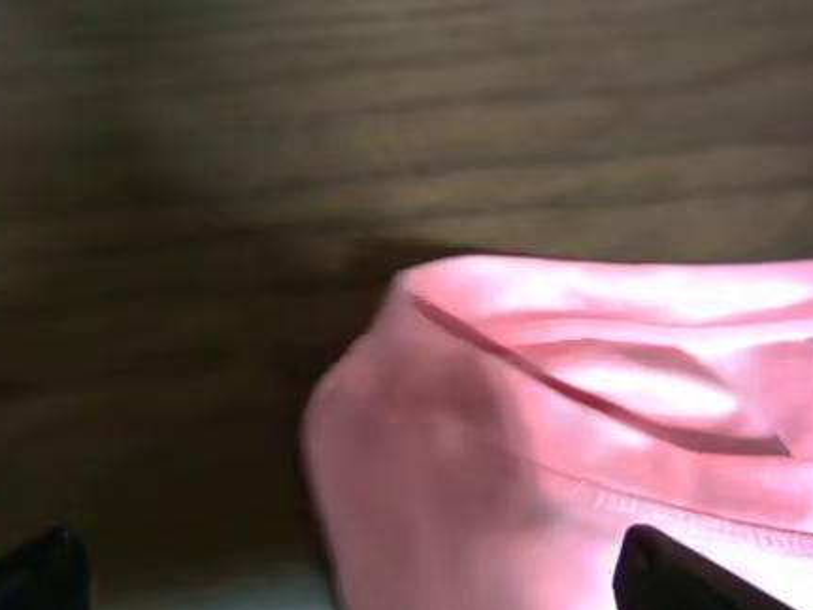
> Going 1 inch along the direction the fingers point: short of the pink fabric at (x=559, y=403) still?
yes
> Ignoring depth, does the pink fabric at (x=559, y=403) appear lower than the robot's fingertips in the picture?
no
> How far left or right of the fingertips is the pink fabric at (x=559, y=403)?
2 inches right
